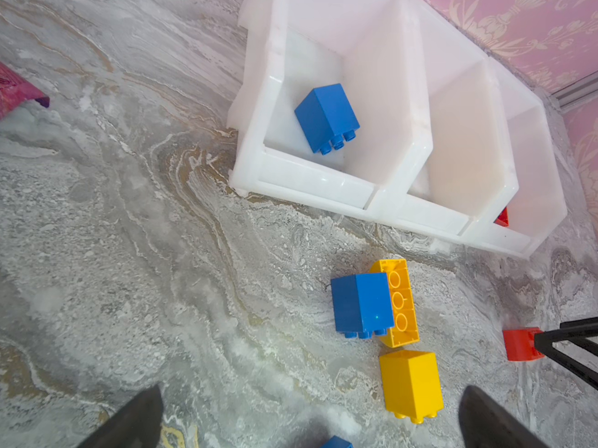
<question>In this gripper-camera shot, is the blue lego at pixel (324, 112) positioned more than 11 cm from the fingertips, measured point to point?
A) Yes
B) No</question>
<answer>A</answer>
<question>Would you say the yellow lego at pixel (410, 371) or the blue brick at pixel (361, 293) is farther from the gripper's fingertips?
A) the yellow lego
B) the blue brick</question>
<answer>A</answer>
